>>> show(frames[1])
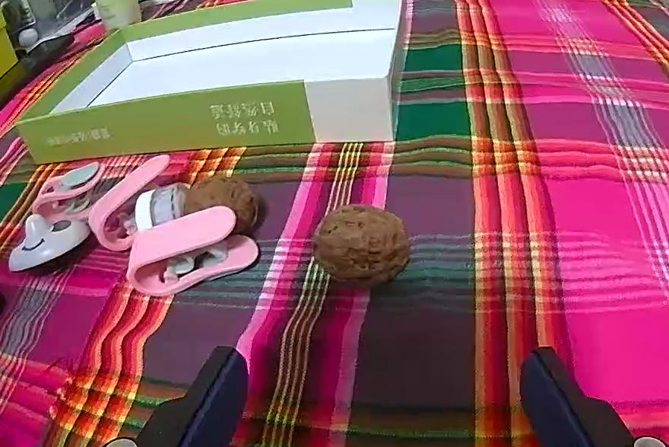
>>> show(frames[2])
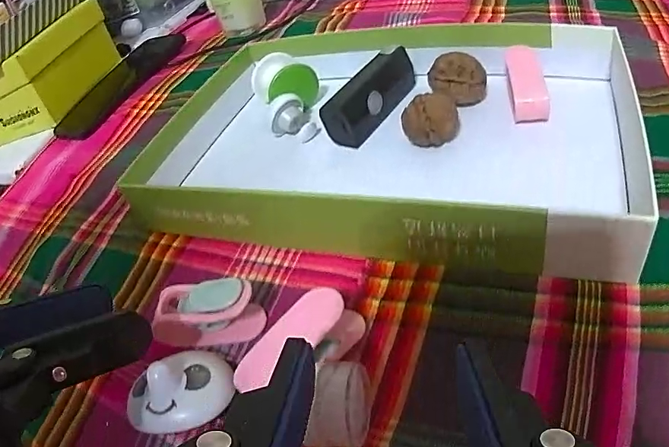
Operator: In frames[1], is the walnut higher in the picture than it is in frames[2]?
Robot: No
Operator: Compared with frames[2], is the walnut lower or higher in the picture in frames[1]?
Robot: Lower
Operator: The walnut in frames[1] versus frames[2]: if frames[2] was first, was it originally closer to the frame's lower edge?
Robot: No
